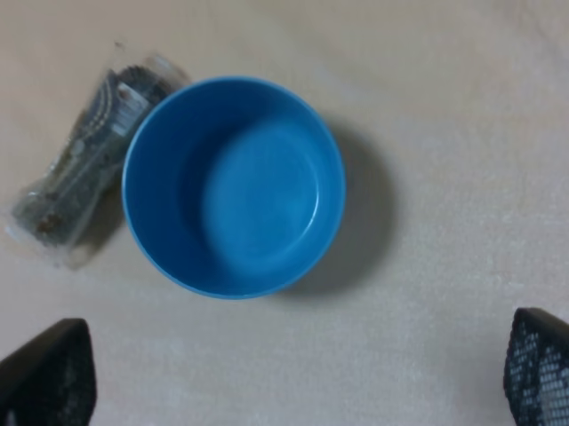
the surface at (76, 224) depth:
0.31m.
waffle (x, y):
No waffle visible.
the surface at (243, 116) camera distance:
0.32m.
depth of the bowl @ (233, 187):
0.33m.
